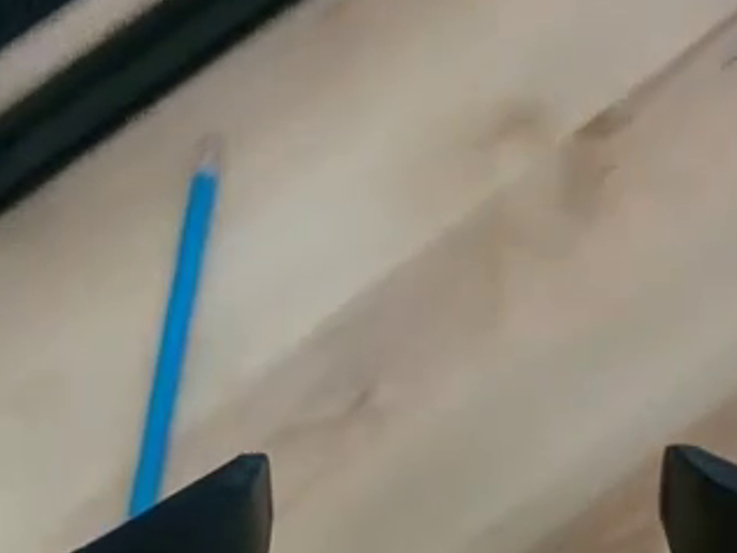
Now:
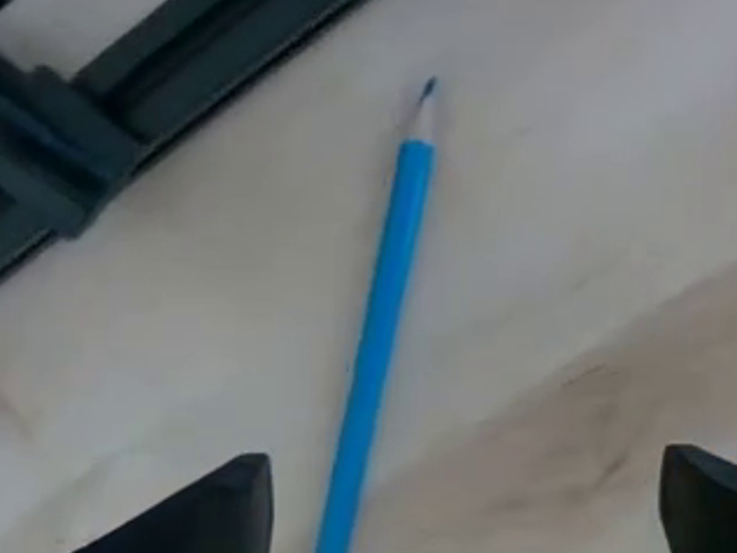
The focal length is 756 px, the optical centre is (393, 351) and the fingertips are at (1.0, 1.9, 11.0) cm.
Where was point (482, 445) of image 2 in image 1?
[261, 389]
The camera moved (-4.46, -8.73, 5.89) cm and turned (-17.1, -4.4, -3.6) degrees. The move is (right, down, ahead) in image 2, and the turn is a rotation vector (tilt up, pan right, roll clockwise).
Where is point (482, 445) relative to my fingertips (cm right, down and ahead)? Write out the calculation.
Same point in image 1: (261, 389)
Lens distortion: small
Corrected for the turn = (261, 389) rotated by (17.1, 4.4, 3.6) degrees = (322, 153)
Disparity in y = 153 − 445 = -292 px
Pixels from centre = 153 − 351 = -198 px
Depth = (focal length × move down − pixels from centre × move ahead) ÷ disparity = (756 × (-8.73) − (-198) × 5.89) ÷ (-292) = (-6599.88 − (-1166.22)) ÷ (-292) = -5433.66 ÷ (-292) = 18.6 cm
Right of the camera = (x − centre x) × depth ÷ focal length = (482 − 393) × 18.6 ÷ 756 = 2.2 cm
Down from the camera = (y − centre y) × depth ÷ focal length = (445 − 351) × 18.6 ÷ 756 = 2.3 cm
From the fingertips = (right, down, depth) − fingertips = (2.2, 2.3, 18.6) − (1.0, 1.9, 11.0) = (1.2, 0.4, 7.6) cm
Is that point where the fingertips would close? no
